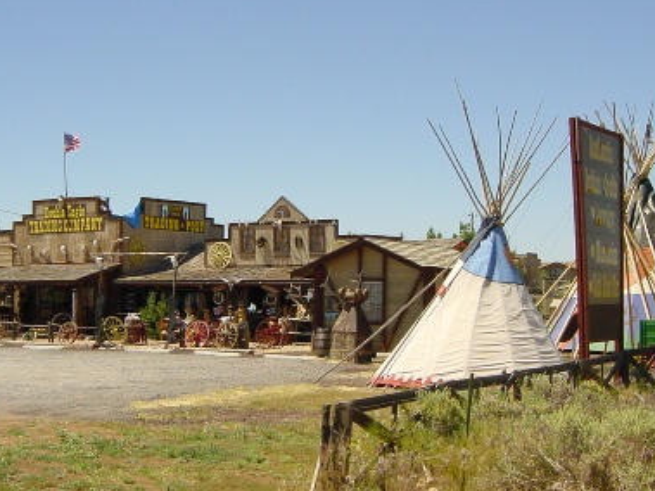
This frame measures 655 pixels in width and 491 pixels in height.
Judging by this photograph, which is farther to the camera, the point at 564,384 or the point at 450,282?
the point at 450,282

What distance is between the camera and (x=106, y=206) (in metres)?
37.5

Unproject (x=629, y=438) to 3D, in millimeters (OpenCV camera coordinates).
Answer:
(2230, 1420, 7956)

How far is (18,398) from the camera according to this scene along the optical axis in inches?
699

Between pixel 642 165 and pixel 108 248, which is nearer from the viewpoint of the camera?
pixel 642 165

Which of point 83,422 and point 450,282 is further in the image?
point 450,282

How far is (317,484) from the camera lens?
8.67 meters

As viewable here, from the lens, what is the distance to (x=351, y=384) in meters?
20.2

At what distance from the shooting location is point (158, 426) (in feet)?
46.1

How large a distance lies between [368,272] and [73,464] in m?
18.3

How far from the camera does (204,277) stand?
111 ft

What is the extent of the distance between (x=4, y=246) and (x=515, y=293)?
26.5 meters

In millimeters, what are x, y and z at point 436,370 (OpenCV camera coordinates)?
(1773, 2041, 17641)

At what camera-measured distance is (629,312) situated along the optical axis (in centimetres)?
2189

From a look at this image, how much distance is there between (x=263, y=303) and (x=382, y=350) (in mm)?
7926

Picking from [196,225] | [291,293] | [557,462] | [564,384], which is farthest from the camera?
[196,225]

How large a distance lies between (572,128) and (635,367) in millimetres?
3495

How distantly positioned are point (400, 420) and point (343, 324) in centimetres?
1614

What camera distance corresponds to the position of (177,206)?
125 feet

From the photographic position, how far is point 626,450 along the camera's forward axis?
7.80 m

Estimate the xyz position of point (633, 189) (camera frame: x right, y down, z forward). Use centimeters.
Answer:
(694, -127, 2469)

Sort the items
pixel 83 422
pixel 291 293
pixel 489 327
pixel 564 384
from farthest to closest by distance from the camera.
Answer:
pixel 291 293 → pixel 489 327 → pixel 83 422 → pixel 564 384

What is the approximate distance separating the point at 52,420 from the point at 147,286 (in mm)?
20950
